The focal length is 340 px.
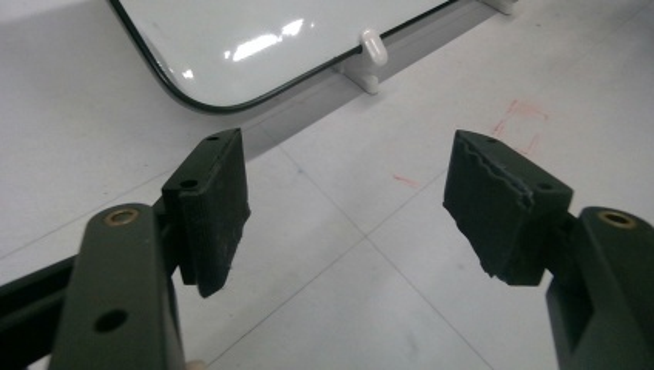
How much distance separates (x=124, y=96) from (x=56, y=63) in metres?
0.056

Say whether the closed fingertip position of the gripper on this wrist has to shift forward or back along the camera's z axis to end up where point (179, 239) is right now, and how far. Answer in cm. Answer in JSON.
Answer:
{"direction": "back", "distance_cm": 2.6}

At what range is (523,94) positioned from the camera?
0.238 m

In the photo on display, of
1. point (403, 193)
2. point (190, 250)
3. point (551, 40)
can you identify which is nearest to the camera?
point (190, 250)

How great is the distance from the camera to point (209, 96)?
15.6 centimetres

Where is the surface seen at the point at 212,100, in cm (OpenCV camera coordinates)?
(-5.4, -4.0, 15.7)

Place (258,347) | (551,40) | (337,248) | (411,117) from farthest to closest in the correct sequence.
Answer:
(551,40) → (411,117) → (337,248) → (258,347)

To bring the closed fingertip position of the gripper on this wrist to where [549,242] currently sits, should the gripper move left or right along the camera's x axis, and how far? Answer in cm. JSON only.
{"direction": "right", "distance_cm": 4.8}

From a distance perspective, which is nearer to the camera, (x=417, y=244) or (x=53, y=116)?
(x=417, y=244)

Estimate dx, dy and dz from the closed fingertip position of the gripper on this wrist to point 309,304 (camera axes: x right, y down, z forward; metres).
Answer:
(-0.013, 0.057, 0.038)

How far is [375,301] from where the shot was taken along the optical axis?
0.149m

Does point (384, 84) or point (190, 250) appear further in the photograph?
point (384, 84)

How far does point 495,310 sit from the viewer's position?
0.151 meters

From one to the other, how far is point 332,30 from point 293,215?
0.348 feet

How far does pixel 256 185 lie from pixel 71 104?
0.412ft

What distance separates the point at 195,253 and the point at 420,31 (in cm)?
25.7

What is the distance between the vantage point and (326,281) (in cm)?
15.2

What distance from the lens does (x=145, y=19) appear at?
143mm

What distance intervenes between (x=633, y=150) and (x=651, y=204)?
4.4 cm

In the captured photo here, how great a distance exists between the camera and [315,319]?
142 millimetres

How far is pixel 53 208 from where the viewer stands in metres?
0.160

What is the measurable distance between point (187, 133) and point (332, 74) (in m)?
0.103

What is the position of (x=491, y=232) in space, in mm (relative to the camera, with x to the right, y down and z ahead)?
(44, 12, 89)

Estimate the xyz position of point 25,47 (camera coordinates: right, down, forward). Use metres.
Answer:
(-0.198, -0.091, 0.219)

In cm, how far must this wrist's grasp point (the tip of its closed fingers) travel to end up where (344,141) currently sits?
9.3

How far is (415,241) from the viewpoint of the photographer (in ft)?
0.547

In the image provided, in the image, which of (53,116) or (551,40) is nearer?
(53,116)
